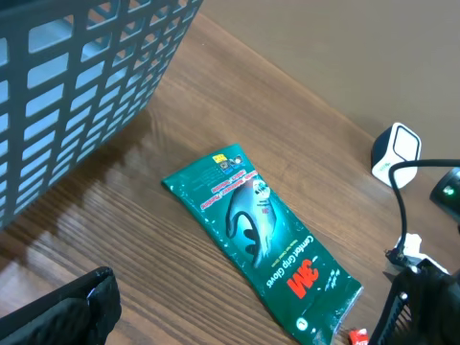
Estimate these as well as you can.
Is the grey grid to the gripper's left or to its right?
Options: left | right
Answer: left
Give the along-axis distance from the fingertip plane to the grey grid.
Options: 32.8 centimetres | 15.3 centimetres | 7.1 centimetres | 70.2 centimetres
Answer: 15.3 centimetres
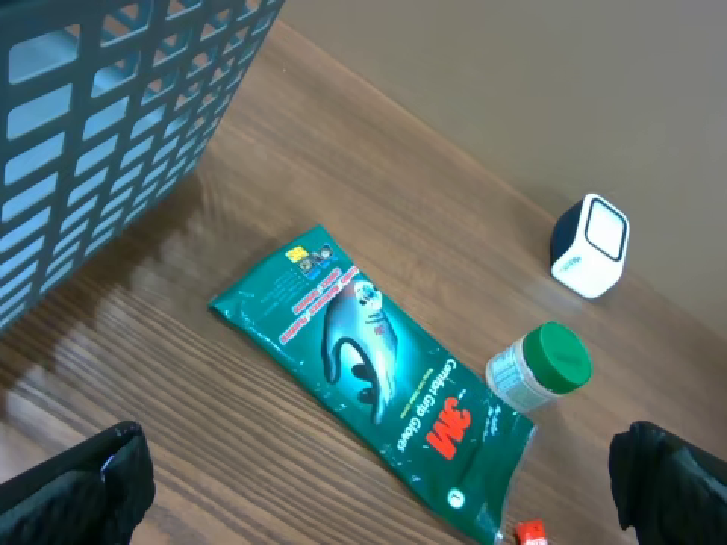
Is the grey grid to the gripper's left or to its right?
Options: left | right
Answer: left
Give the along-axis distance from the fingertip plane to the grey grid.
Options: 12.8 centimetres | 3.2 centimetres | 1.6 centimetres | 6.4 centimetres
Answer: 12.8 centimetres
